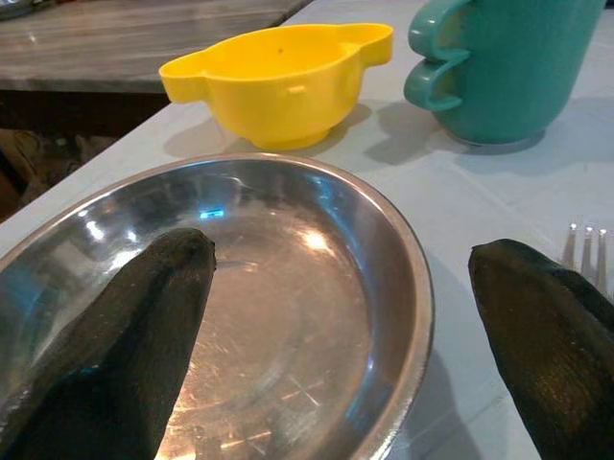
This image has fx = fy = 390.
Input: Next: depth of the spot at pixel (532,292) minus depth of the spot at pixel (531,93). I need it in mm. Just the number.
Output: -114
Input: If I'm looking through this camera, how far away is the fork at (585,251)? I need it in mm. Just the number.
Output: 162
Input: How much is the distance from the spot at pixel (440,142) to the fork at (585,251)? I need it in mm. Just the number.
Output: 108
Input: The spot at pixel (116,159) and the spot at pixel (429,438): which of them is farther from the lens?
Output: spot at pixel (116,159)
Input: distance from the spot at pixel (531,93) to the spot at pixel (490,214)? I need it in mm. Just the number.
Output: 62
